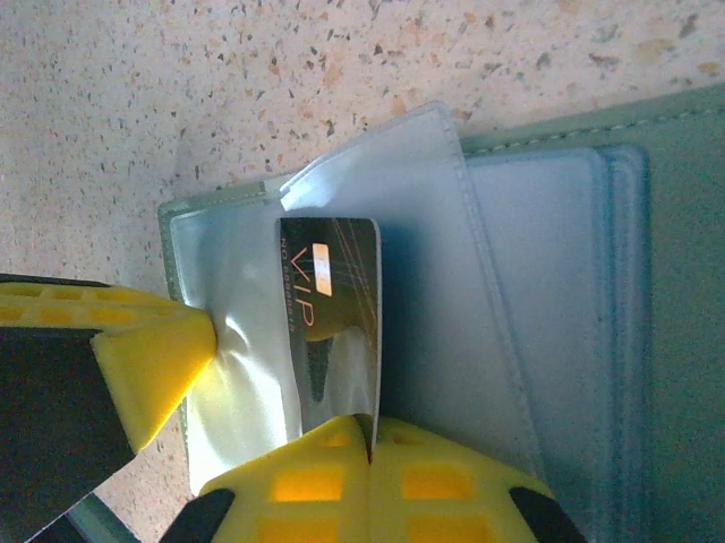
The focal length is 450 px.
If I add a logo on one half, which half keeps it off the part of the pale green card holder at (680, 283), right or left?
left

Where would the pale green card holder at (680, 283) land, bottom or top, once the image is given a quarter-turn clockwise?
bottom

